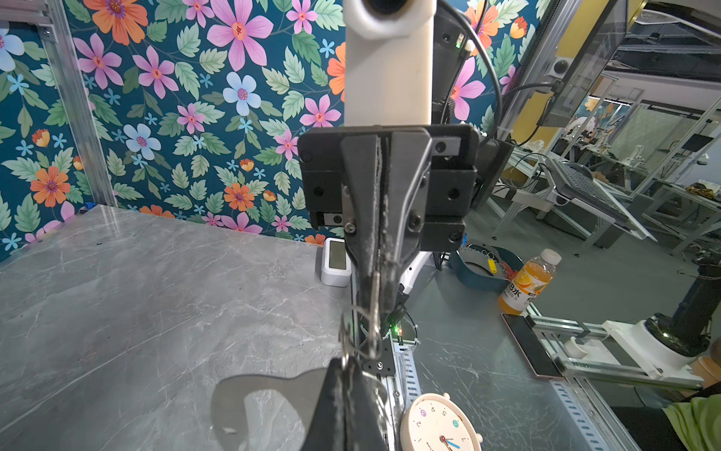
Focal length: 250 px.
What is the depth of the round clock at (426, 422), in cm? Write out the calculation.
True size ~ 12.2 cm
Opposite edges: (401, 422), (469, 422)
Size in the image = 469 - 401 = 68 px
Distance from the camera = focal length * true size / size in the image = 250 * 12.2 / 68 = 44.9 cm
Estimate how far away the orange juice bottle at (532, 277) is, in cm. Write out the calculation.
True size ~ 20.5 cm
Opposite edges: (504, 312), (554, 251)
Size in the image = sqrt((554 - 504)**2 + (312 - 251)**2) = 79 px
Distance from the camera = focal length * true size / size in the image = 250 * 20.5 / 79 = 64.9 cm
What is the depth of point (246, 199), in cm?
75.7
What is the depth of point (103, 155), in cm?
67.5
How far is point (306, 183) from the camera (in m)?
0.156
